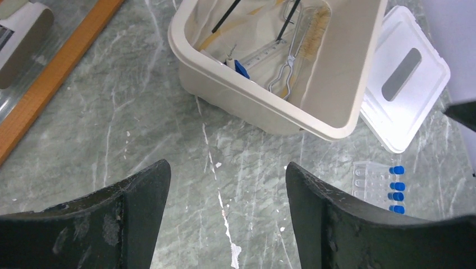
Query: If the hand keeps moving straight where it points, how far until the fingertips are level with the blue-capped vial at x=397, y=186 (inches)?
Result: 3.5 inches along the approach axis.
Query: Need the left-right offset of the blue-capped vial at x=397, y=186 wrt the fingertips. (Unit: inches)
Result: 9.6 inches to the right or so.
